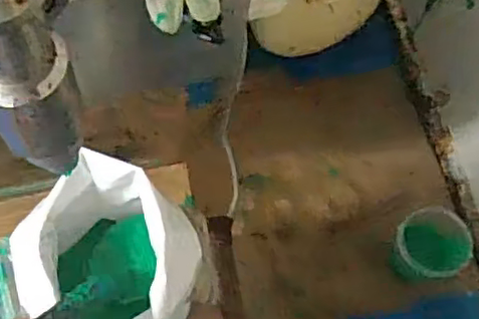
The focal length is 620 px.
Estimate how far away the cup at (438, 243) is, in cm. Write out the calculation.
Edges: (393, 244), (474, 244)
Physical size ≈ 16.0 cm
Apparent size = 474 - 393 = 81 px
Distance = focal length × physical size / apparent size = 620 × 16.0 / 81 = 122.5 cm
